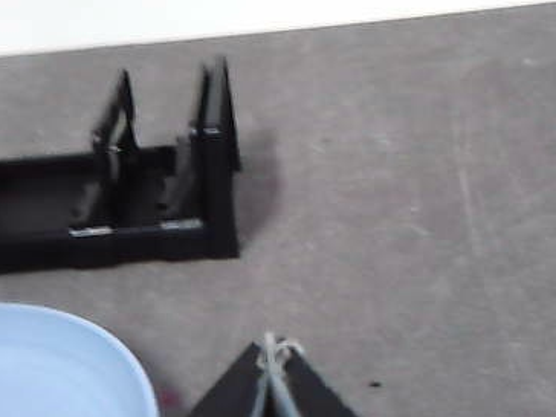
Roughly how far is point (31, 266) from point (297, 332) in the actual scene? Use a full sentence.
The straight-line distance between point (31, 266) and point (297, 332) is 161 mm.
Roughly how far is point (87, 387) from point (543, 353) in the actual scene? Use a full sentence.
The straight-line distance between point (87, 387) and point (543, 353) is 199 mm.
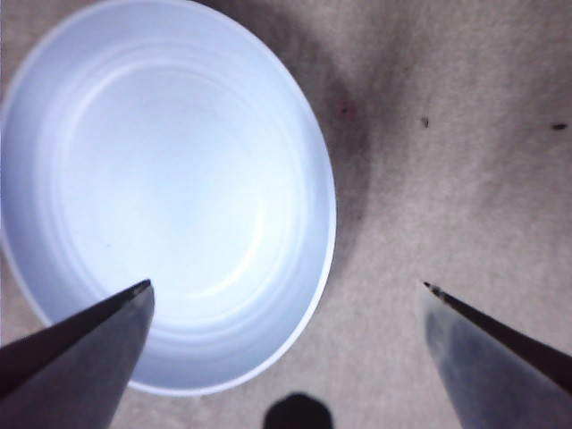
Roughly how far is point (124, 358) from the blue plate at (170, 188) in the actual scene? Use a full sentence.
The straight-line distance between point (124, 358) and the blue plate at (170, 188) is 130 mm.
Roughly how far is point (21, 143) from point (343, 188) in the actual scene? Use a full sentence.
The straight-line distance between point (21, 143) and point (343, 188) is 196 mm.
